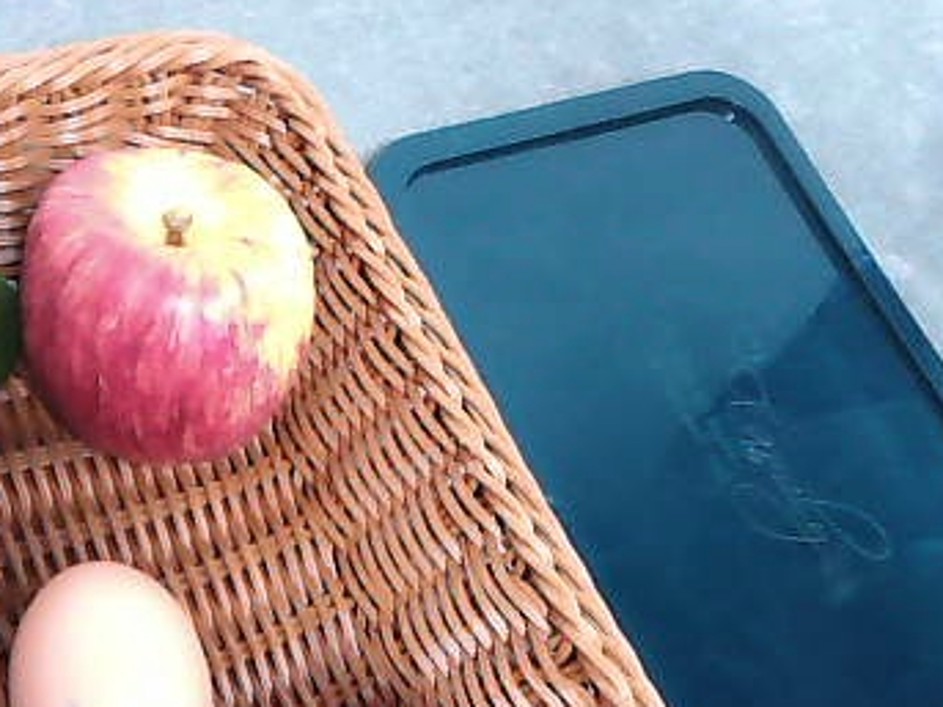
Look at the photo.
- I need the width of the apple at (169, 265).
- ~67 mm
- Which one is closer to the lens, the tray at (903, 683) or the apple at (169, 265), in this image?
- the apple
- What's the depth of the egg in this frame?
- ~266 mm
